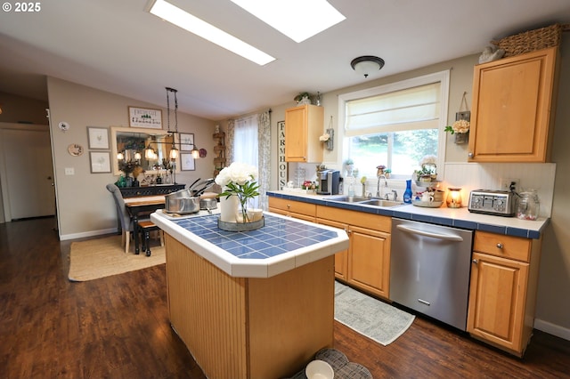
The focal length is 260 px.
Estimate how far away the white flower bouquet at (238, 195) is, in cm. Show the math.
Edges: (236, 162), (236, 222)
Physical span ≈ 35.1 cm
Apparent span = 222 - 162 = 60 px
Distance from the camera = focal length · physical span / apparent span = 260 · 35.1 / 60 = 152.1 cm
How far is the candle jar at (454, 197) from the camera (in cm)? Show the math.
Edges: (453, 187), (453, 208)
Physical span ≈ 18.6 cm
Apparent span = 208 - 187 = 21 px
Distance from the camera = focal length · physical span / apparent span = 260 · 18.6 / 21 = 230.3 cm
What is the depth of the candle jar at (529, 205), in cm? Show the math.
Edges: (528, 191), (528, 220)
Physical span ≈ 20.9 cm
Apparent span = 220 - 191 = 29 px
Distance from the camera = focal length · physical span / apparent span = 260 · 20.9 / 29 = 187.4 cm
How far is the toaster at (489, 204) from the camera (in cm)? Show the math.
Edges: (468, 199), (516, 205)
Physical span ≈ 35.7 cm
Apparent span = √((516 - 468)² + (205 - 199)²) = 48 px
Distance from the camera = focal length · physical span / apparent span = 260 · 35.7 / 48 = 193.4 cm
